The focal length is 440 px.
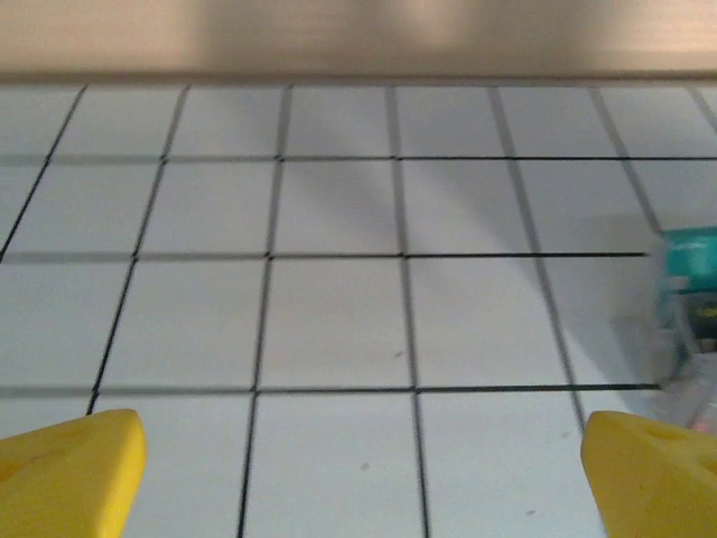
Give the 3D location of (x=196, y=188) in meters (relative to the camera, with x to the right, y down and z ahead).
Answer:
(-0.131, -0.067, 0.361)

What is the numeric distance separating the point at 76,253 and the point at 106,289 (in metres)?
0.044

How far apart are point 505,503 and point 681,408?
0.113 metres

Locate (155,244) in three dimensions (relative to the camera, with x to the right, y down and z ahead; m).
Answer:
(-0.151, -0.020, 0.332)

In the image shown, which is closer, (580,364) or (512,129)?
(580,364)

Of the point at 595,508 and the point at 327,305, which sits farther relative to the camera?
the point at 327,305

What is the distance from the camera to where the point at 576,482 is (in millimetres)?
249

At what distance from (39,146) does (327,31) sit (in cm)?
28.0

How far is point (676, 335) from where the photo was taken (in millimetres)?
248

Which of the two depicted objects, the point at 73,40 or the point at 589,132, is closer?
the point at 589,132

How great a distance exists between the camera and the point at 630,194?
36.1 cm

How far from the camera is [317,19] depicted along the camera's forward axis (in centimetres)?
41.2

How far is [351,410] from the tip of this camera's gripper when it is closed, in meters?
0.182

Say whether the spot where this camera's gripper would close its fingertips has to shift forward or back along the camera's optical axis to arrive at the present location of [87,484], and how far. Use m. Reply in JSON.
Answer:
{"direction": "back", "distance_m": 0.018}

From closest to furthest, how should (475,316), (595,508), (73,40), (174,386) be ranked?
(595,508)
(174,386)
(475,316)
(73,40)

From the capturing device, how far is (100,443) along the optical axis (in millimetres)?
79

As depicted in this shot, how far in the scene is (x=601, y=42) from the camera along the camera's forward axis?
43.2 centimetres

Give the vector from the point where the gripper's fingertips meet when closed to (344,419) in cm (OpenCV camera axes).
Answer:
(-0.9, 5.5, 17.3)

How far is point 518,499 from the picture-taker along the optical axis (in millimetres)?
244

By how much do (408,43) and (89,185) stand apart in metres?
0.319

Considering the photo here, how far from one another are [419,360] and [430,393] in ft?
0.074

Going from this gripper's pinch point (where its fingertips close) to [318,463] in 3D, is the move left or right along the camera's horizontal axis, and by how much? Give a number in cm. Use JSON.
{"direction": "left", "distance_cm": 2.3}

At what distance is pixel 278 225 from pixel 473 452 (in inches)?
8.21

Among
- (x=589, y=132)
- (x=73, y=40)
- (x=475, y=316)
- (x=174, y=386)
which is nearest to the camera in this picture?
(x=174, y=386)

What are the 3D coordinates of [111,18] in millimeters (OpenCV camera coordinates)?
(-229, -236, 409)

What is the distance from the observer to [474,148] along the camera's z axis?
1.270ft

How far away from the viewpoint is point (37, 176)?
0.367 m
